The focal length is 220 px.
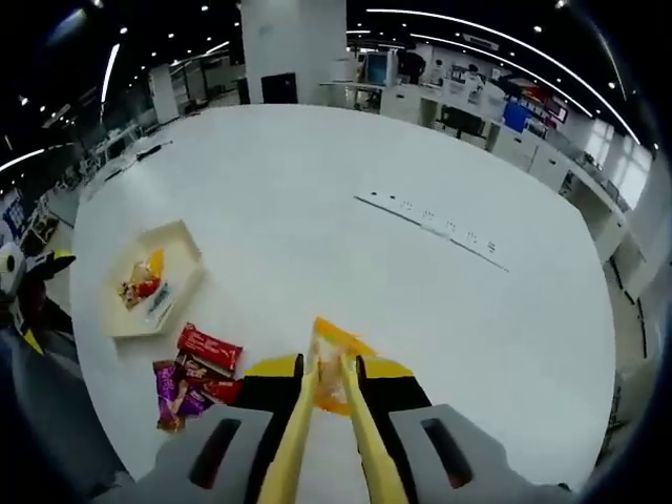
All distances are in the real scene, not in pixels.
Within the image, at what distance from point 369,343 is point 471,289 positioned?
164 millimetres

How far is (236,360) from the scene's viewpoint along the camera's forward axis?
195 mm

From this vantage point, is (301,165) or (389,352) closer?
(389,352)

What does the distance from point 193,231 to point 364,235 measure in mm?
291

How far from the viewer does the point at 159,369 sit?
17.2 centimetres

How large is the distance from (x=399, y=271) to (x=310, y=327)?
0.439 feet

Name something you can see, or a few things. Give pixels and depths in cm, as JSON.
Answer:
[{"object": "cream tray", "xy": [156, 279], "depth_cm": 25.0}, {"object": "bench", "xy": [315, 190], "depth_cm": 39.6}, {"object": "yellow snack packet", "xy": [334, 361], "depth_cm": 12.7}]

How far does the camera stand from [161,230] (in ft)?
0.981

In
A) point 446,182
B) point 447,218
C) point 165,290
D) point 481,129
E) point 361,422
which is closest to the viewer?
point 361,422

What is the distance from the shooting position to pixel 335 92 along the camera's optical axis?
91.67 inches

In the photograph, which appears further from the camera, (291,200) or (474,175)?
(474,175)

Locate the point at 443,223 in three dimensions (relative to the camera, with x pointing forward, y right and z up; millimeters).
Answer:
(341, 191, 58)

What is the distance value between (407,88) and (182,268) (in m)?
2.391

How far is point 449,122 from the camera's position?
2.250m

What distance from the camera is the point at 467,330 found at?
221 millimetres

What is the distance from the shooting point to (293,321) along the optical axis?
23.7cm

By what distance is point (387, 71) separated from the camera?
1461 mm

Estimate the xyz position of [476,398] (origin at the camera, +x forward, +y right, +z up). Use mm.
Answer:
(166, 158, -154)
